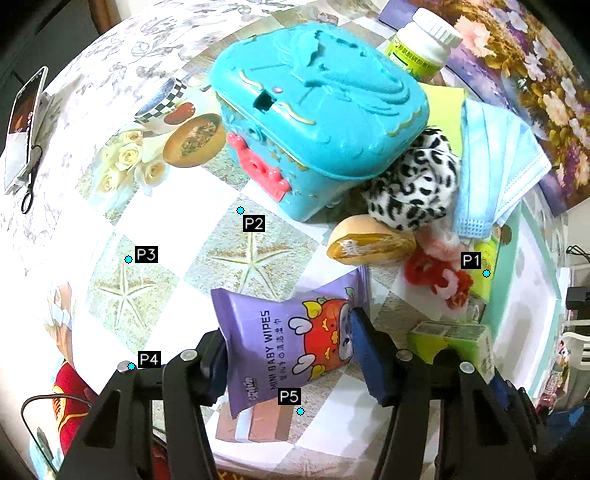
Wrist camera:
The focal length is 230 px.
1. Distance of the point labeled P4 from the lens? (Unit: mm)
63mm or so.
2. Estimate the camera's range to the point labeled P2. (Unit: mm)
Somewhere near 120mm.
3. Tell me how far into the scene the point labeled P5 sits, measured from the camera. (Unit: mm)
Around 112mm.
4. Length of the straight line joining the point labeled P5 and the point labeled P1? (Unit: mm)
They're about 162mm apart.
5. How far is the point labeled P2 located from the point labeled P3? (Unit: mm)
Roughly 71mm in a straight line.
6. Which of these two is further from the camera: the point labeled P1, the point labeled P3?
It's the point labeled P1.
